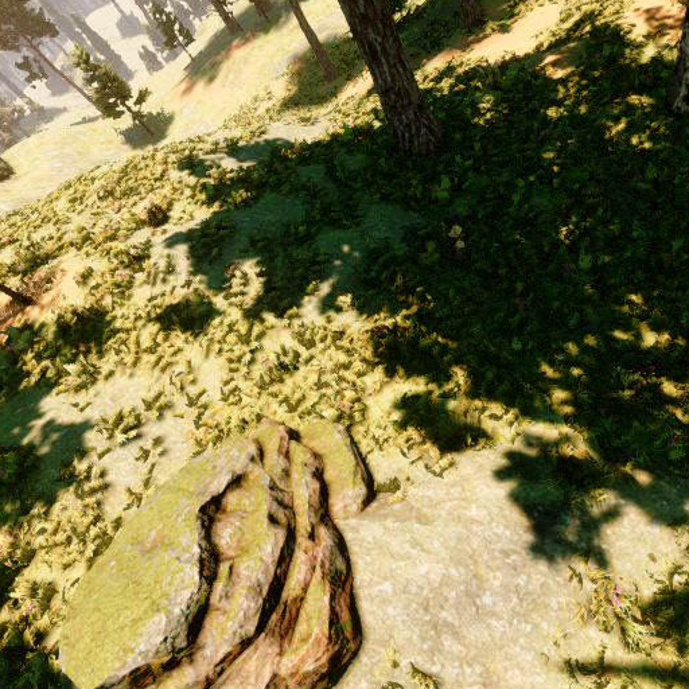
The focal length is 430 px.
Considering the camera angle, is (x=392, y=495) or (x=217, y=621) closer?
(x=217, y=621)

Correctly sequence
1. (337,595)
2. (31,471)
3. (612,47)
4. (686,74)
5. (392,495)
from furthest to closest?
(612,47) → (686,74) → (31,471) → (392,495) → (337,595)

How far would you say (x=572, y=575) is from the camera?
543cm

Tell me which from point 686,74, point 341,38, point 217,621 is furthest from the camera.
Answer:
point 341,38

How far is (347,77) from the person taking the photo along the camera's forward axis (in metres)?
28.9

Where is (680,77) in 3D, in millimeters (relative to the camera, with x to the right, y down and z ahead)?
(6741, -5408, 8760)

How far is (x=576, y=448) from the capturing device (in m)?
5.92

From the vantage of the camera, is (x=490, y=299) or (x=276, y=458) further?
(x=490, y=299)

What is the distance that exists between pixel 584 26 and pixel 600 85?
161 inches

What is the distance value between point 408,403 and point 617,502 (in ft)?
9.33

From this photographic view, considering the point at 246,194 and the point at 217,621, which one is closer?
the point at 217,621

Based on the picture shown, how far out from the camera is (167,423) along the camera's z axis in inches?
299

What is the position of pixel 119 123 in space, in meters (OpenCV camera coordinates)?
(-23.60, -23.16, 42.27)

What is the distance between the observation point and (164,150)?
45.0 feet

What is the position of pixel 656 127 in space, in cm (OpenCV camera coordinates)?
(658, -464, 926)

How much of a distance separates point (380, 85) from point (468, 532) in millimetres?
9553

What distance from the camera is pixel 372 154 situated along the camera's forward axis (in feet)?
38.2

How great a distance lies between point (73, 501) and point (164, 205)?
7930mm

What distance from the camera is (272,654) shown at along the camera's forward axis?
167 inches

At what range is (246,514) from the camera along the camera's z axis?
4.99 meters

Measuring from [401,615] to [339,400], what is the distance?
306 centimetres

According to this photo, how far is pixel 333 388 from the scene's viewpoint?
7.31 metres

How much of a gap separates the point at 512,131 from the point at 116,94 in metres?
39.8
